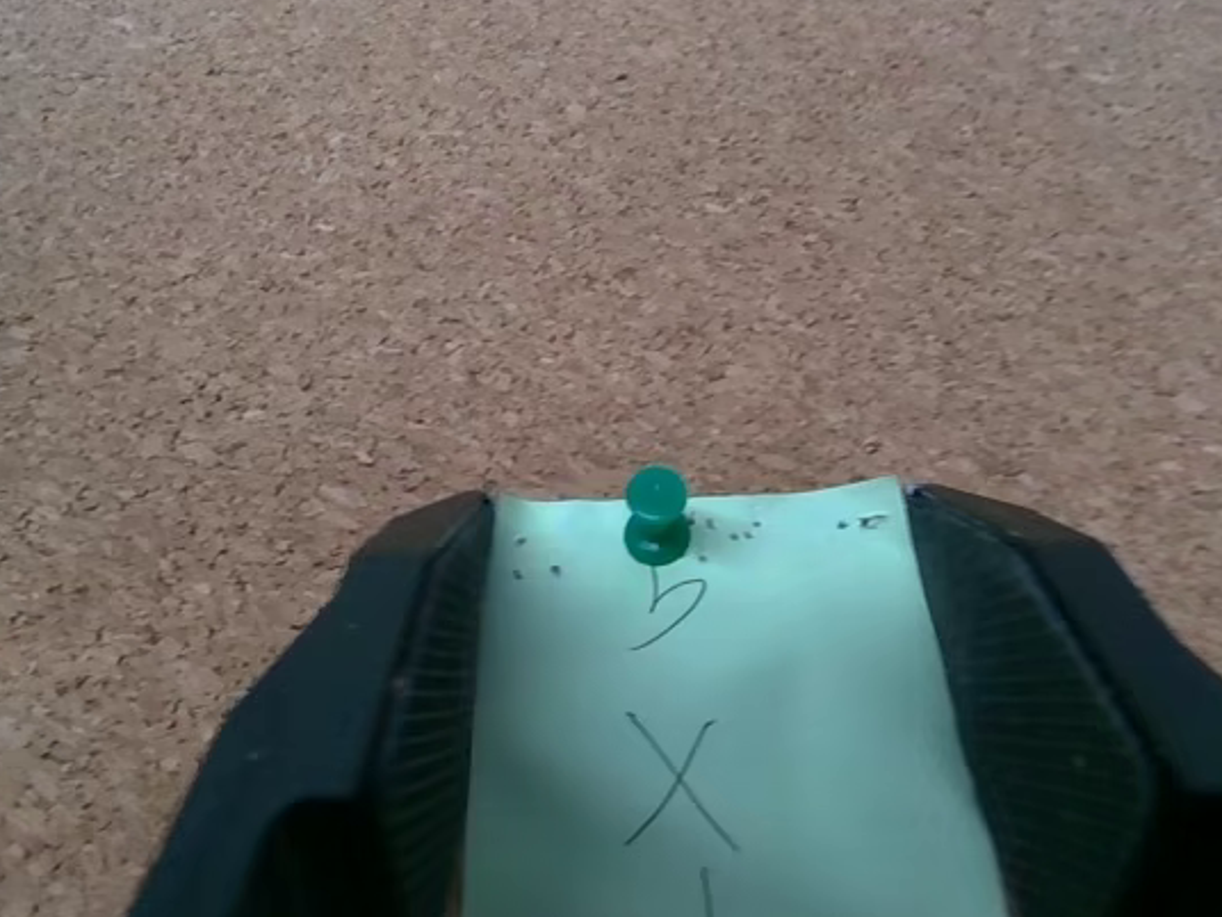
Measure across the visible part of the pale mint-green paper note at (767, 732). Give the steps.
True size ≈ 5.0 cm
Endpoints: (475, 732), (954, 732)
Size in the image = 954 - 475 = 479 px
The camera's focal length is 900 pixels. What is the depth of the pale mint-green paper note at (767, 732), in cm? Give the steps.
Distance from the camera = focal length · true size / size in the image = 900 · 5.0 / 479 = 9.4 cm
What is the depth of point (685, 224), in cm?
13.9
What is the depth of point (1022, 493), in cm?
11.1
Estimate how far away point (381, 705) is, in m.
0.07
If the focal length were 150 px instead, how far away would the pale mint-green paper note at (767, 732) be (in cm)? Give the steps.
Distance from the camera = focal length · true size / size in the image = 150 · 5.0 / 479 = 1.6 cm
